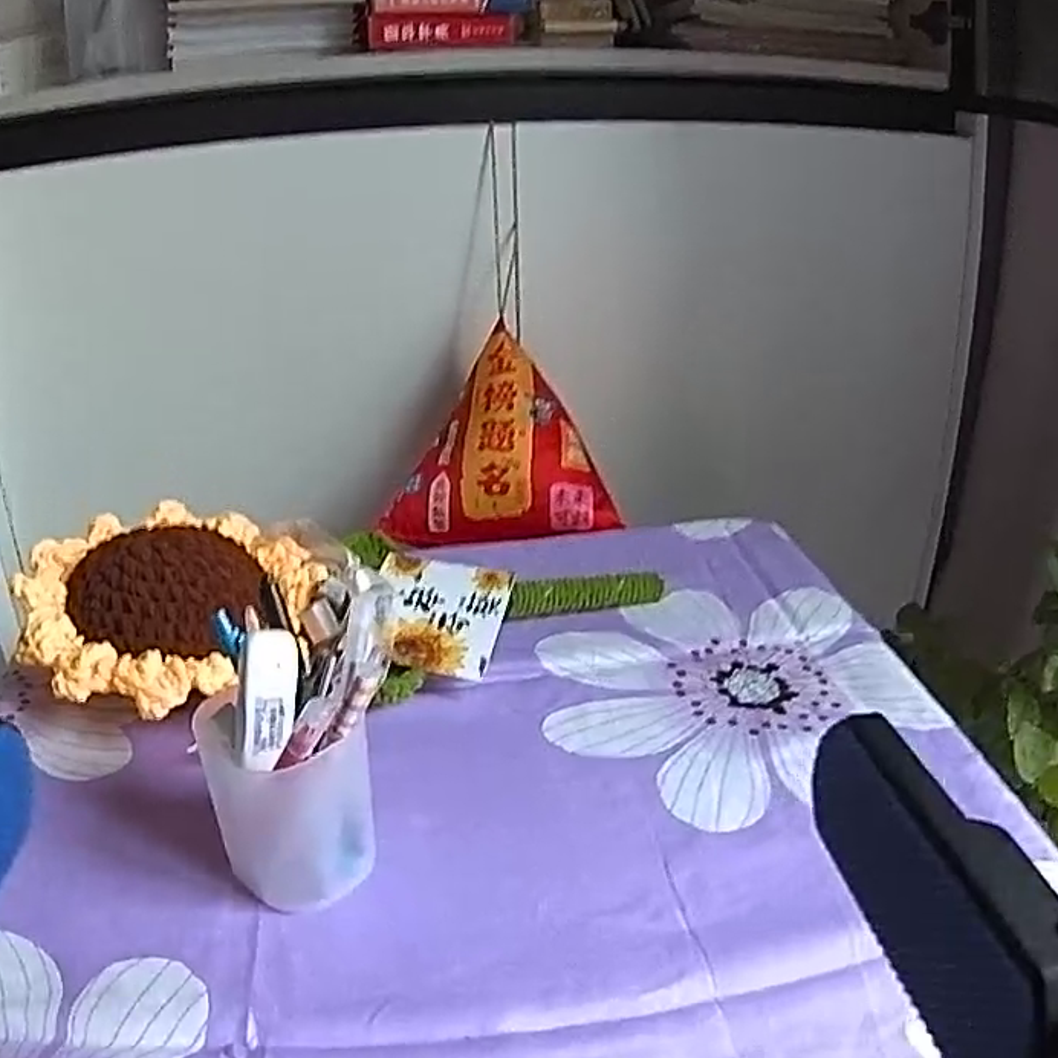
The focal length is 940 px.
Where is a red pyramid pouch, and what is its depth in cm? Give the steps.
Position in the image: (503, 467)
Edge pixels: (442, 427), (617, 530)
Size in the image = √((617 - 442)² + (530 - 427)²) = 203 px
Real size ≈ 17.7 cm
Distance from the camera = focal length · real size / size in the image = 940 · 17.7 / 203 = 82.0 cm
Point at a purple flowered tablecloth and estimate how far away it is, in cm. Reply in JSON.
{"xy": [584, 986], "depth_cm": 35.5}
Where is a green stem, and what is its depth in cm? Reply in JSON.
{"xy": [592, 592], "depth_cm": 63.5}
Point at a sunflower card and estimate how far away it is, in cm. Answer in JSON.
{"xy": [454, 615], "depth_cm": 59.3}
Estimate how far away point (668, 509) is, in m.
0.98
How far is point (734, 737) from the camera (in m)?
0.50
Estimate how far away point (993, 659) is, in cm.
100.4
